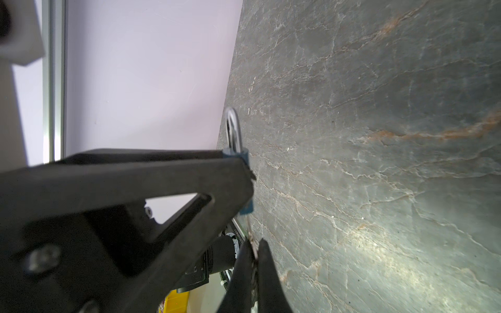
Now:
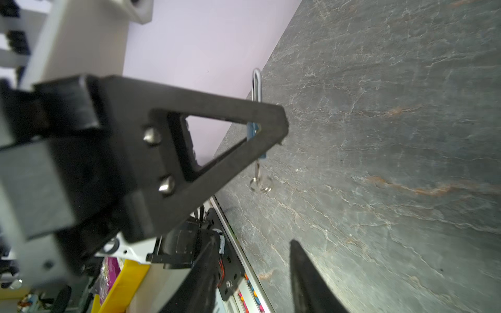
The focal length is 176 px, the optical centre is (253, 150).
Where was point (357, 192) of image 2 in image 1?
[360, 159]
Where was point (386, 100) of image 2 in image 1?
[374, 16]
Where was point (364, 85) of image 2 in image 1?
[341, 9]
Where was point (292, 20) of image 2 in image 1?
out of view
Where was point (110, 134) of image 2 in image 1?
moved
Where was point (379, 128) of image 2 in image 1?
[372, 61]
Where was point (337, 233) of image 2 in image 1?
[346, 218]
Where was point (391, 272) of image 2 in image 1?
[428, 264]
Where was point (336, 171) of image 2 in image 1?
[329, 138]
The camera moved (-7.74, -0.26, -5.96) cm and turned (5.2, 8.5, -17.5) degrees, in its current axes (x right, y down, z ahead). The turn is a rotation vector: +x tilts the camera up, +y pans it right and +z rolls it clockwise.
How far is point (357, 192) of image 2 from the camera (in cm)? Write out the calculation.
In image 1: (360, 159)
Lens distortion: small
Corrected for the turn = (360, 159) rotated by (-5.2, -8.5, 17.5) degrees = (319, 200)
Disparity in x = 319 - 357 = -38 px
Pixels from centre = 319 - 253 = 66 px
Depth = (focal length * move right - pixels from centre * move ahead) / disparity = (176 * (-7.74) - 66 * (-5.96)) / (-38) = (-1362.24 - (-393.36)) / (-38) = -968.88 / (-38) = 25.5 cm
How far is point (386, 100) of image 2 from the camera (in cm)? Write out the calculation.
In image 1: (374, 16)
Lens distortion: small, but non-square pixels can throw off triangulation
Depth ≈ 27.4 cm
